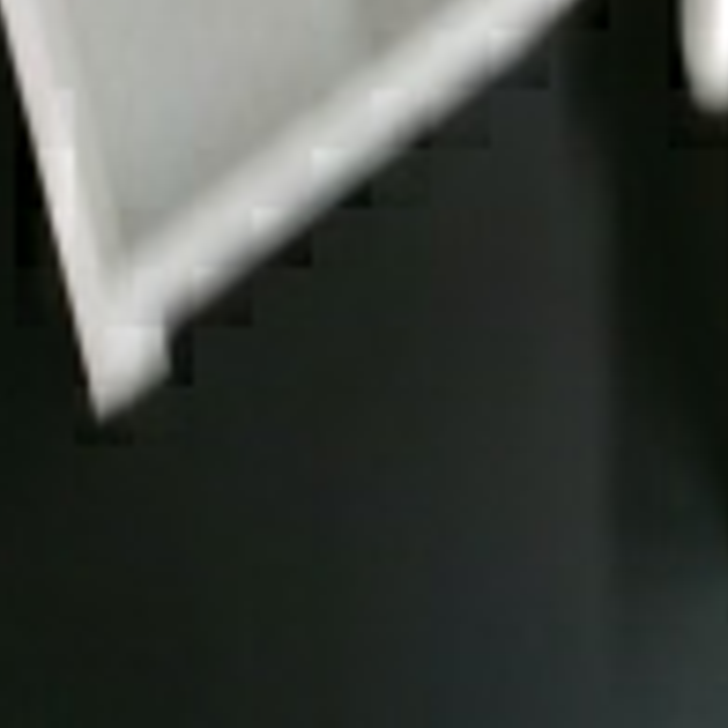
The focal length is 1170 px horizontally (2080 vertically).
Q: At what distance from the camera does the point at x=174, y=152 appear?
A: 0.216 metres
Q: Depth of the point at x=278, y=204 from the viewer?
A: 0.178 metres
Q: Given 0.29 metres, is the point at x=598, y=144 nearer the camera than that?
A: yes
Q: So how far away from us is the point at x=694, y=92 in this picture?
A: 0.225 metres
